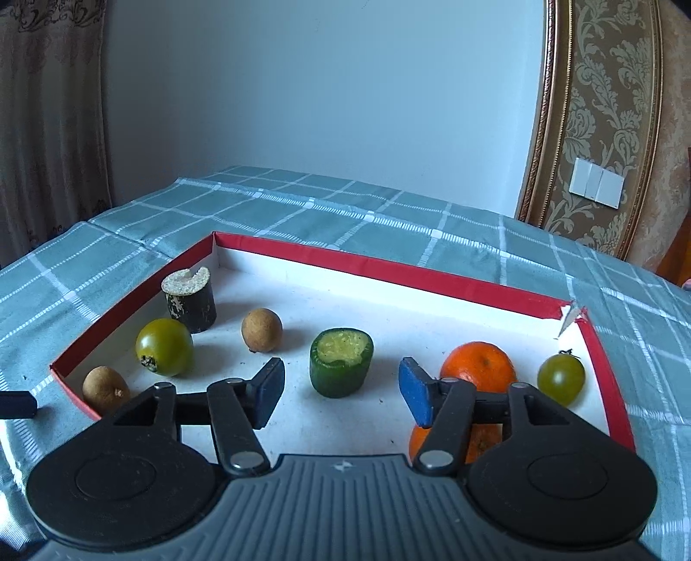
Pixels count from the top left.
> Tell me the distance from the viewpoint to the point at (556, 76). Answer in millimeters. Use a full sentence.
From where the picture was taken, the point at (556, 76) is about 475 millimeters away.
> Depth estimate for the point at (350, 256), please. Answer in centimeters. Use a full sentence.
From the viewpoint of this photo, the point at (350, 256) is 24.8 centimeters away.
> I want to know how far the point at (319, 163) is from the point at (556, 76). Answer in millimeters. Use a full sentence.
The segment joining the point at (319, 163) and the point at (556, 76) has a length of 622 millimeters.
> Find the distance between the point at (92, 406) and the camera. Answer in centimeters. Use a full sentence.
From the viewpoint of this photo, the point at (92, 406) is 12.0 centimeters away.
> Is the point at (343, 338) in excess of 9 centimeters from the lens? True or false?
True.
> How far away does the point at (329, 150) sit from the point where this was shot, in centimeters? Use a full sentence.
In this image, the depth of the point at (329, 150) is roughly 75.0 centimeters.
